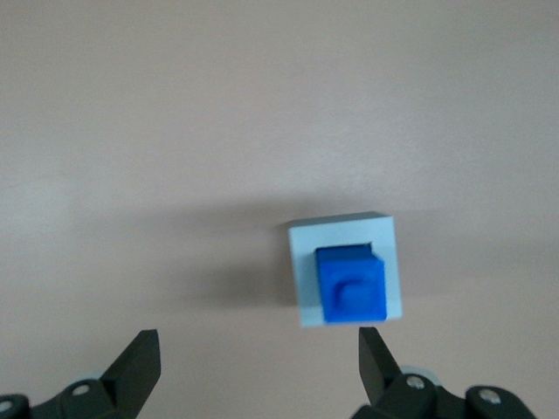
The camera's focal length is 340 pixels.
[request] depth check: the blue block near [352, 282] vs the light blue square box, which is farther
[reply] The light blue square box
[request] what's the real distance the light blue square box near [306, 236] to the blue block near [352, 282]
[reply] Around 7.3 centimetres
